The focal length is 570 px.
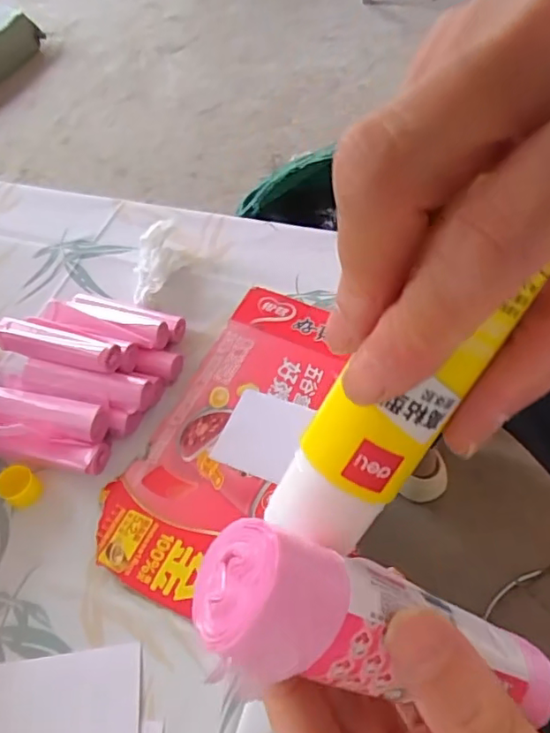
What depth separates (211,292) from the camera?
0.621 meters

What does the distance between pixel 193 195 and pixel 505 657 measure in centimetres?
138.6

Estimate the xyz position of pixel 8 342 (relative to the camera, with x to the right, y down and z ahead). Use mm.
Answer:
(-246, -22, 523)

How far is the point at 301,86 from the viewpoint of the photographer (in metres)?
1.643

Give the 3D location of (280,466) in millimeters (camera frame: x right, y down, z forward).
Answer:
(5, 88, 498)

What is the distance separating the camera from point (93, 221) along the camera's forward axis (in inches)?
27.35

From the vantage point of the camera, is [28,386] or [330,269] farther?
[330,269]

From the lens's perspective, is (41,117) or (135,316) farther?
(41,117)

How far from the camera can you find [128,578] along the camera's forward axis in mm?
445

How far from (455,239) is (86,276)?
0.598m

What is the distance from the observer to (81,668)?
1.359 ft

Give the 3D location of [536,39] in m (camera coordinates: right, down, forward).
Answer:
(0.046, -0.057, 0.100)

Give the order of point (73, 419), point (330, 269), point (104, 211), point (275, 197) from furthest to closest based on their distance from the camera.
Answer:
point (275, 197)
point (104, 211)
point (330, 269)
point (73, 419)

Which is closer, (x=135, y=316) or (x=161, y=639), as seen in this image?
(x=161, y=639)

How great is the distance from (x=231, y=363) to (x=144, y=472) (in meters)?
0.136

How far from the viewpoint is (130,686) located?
1.328ft

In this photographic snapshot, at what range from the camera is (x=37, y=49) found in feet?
5.694

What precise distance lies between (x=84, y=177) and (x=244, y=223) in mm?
956

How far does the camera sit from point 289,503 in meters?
0.163

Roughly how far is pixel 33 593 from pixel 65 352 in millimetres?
202

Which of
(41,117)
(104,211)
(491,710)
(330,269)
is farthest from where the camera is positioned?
(41,117)

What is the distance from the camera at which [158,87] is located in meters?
1.681

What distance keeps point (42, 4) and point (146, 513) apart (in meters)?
2.219
